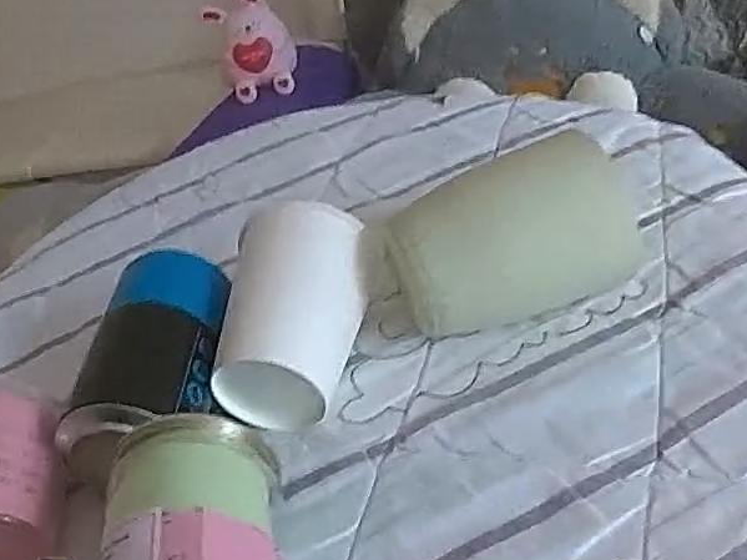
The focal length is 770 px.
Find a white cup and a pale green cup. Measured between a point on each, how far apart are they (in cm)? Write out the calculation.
White cup: pixel (293, 312), depth ≈ 32.8 cm
Pale green cup: pixel (521, 235), depth ≈ 32.4 cm
Gap in the image plane ≈ 10.4 cm
Depth gap = 32.8 − 32.4 = 0.4 cm
Total distance = √(gap in the image plane² + depth gap²) = √(10.4² + 0.4²) = 10.4 cm
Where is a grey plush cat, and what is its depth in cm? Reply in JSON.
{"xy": [553, 31], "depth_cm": 89.1}
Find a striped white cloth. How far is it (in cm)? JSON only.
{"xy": [600, 468], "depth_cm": 28.3}
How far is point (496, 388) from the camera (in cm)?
33.1
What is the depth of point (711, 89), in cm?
80.6
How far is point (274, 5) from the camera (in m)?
1.39
